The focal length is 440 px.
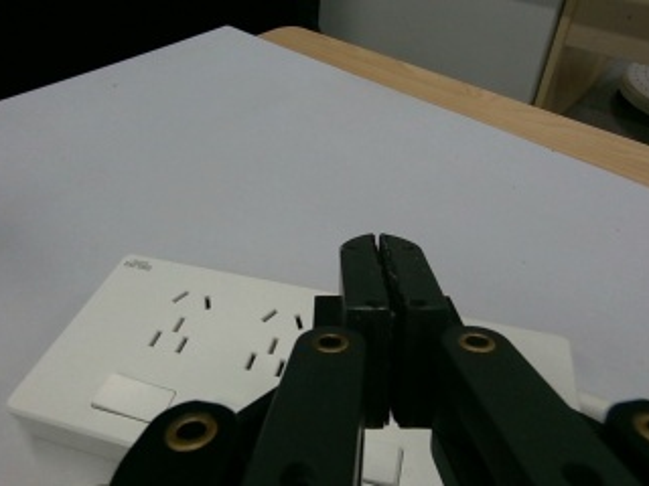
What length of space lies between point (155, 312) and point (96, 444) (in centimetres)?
5.6

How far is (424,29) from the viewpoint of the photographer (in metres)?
1.356

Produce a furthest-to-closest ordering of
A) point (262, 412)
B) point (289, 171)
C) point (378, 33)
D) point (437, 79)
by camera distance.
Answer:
point (378, 33)
point (437, 79)
point (289, 171)
point (262, 412)

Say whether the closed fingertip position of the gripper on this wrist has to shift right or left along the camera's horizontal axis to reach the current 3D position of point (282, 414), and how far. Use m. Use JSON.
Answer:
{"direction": "left", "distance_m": 0.018}

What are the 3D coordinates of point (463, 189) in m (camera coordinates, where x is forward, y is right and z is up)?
(0.291, 0.093, 0.036)

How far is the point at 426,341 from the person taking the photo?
0.078m

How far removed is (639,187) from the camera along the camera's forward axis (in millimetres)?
285

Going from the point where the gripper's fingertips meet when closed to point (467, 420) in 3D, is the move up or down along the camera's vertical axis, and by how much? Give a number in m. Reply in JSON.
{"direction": "down", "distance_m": 0.017}

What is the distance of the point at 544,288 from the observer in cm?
22.9

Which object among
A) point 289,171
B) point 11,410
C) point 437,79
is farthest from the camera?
point 437,79

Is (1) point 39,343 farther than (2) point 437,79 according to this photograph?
No

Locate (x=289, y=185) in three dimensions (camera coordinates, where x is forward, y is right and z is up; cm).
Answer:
(30.1, -2.4, 3.9)

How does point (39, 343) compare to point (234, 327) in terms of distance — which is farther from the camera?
point (39, 343)

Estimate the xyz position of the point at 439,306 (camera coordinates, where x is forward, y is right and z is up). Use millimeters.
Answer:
(77, 20, -11)

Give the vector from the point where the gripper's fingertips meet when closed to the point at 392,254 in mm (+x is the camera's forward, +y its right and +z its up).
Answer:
(-16, 3, 6)

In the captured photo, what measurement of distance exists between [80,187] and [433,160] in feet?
0.813

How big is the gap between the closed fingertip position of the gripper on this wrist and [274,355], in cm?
8.4

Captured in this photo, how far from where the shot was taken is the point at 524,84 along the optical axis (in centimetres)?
128.4

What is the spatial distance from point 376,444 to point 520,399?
0.350 ft

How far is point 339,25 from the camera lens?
4.972ft

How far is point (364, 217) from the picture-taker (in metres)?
0.275

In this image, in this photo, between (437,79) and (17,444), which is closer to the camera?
(17,444)

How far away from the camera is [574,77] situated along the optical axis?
4.627ft

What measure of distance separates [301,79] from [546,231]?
0.874 ft

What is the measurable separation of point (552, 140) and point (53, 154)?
400mm

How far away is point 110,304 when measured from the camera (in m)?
0.202

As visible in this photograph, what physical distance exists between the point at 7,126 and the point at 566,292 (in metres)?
0.433
